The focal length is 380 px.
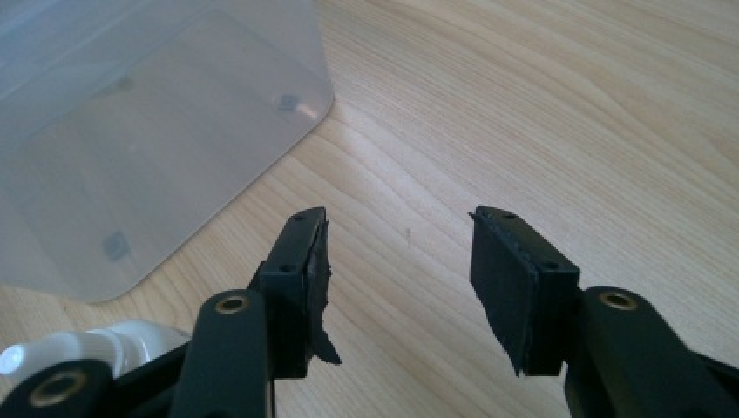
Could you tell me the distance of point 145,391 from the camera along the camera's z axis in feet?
0.198

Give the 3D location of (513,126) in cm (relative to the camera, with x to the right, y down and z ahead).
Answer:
(7.6, -4.3, 19.9)

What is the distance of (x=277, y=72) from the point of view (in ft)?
0.548

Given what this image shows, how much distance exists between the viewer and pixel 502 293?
0.274ft

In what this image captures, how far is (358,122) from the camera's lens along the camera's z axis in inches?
8.30

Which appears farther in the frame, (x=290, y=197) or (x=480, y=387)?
(x=290, y=197)

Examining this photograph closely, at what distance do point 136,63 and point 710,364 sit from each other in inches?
6.13

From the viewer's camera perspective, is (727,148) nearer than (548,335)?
No

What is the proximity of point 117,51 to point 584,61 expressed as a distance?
8.83 inches

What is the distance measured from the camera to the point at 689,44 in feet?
0.689

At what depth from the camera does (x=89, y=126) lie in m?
0.119

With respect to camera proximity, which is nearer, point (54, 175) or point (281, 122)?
point (54, 175)

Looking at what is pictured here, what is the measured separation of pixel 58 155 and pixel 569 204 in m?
0.200

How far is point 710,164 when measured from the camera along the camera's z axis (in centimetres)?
17.8

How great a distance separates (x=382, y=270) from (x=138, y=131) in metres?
0.111

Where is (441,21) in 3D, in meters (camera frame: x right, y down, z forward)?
(0.046, -0.119, 0.239)

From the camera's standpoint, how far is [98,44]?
10.8 centimetres

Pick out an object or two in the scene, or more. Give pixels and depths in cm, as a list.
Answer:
- small white bottle [96,347]: 10.1 cm
